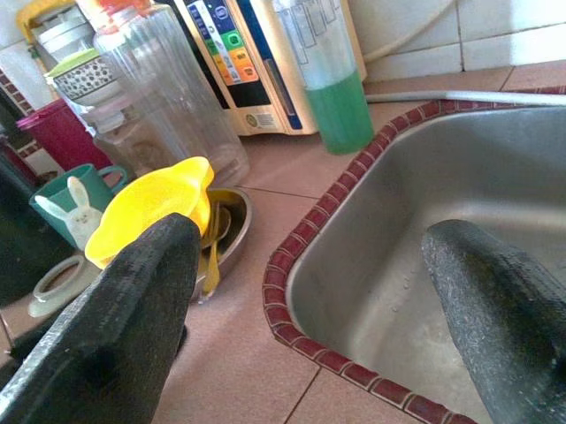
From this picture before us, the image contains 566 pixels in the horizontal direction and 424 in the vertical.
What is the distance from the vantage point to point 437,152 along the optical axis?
0.417m

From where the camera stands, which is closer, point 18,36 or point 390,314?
point 390,314

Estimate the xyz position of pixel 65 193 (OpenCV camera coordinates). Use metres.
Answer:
(-0.243, -0.017, 0.393)

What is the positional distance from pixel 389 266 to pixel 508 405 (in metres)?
0.365

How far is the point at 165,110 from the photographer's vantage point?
395mm

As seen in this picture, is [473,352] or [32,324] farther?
[32,324]

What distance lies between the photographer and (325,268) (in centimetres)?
34.0

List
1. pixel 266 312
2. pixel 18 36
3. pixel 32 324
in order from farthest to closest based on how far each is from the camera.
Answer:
pixel 18 36
pixel 32 324
pixel 266 312

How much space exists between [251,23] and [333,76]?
0.342ft

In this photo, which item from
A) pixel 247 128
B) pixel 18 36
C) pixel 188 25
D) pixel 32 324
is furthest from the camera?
pixel 18 36

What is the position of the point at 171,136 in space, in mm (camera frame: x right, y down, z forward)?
(-133, -84, 416)

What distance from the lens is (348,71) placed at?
1.159 ft

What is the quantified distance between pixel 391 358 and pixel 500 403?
32.3cm

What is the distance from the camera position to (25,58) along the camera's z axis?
73.3 cm

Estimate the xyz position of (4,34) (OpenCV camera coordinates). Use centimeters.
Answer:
(-56.0, -34.7, 71.0)

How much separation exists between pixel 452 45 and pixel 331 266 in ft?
1.037

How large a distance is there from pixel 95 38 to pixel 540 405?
43.3 cm

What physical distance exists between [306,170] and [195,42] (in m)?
0.215

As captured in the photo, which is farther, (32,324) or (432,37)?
(432,37)

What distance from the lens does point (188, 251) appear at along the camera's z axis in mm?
91

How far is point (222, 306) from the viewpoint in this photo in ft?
0.941

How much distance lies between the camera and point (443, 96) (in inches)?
15.96

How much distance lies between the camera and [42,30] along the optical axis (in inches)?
26.93
